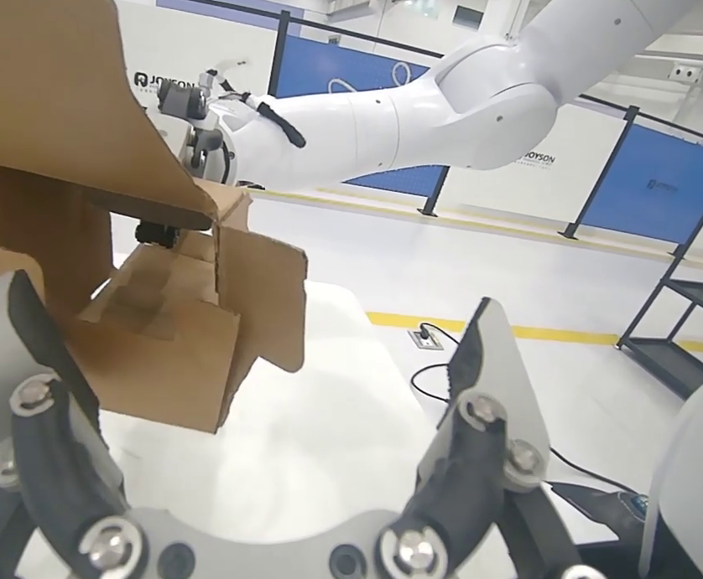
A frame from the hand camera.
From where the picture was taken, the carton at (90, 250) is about 15.5 cm away.
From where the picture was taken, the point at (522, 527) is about 7.8 cm away.
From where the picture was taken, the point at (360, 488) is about 35.2 cm away.
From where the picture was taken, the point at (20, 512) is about 6.2 cm away.
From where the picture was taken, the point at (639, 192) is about 374.8 cm away.
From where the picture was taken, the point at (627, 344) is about 225.1 cm away.
